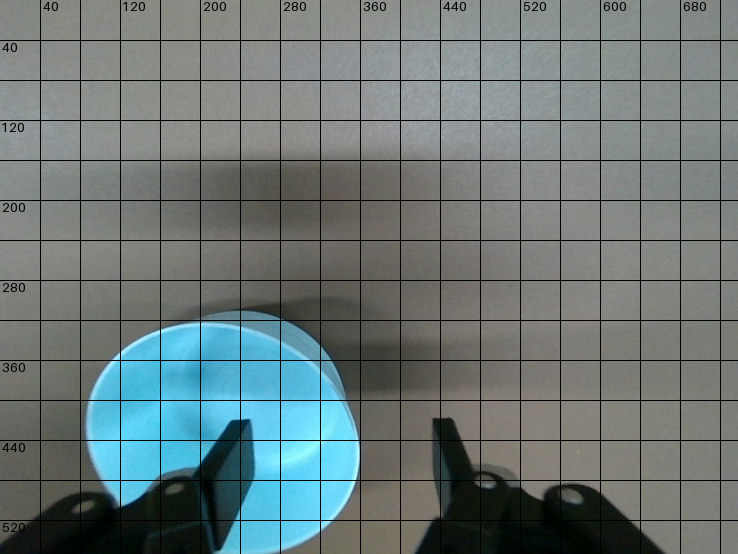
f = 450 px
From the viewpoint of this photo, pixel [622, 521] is 9.6 centimetres away.
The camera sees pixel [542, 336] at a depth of 22.6 centimetres.
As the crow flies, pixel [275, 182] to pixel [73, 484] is 21.8 centimetres.
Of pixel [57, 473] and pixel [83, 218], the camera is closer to pixel [83, 218].
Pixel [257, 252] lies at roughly 21.9 centimetres from the camera.
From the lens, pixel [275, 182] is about 20.9 centimetres away.
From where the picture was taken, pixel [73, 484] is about 26.1 centimetres away.
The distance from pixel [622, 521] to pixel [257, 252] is 17.7 centimetres.
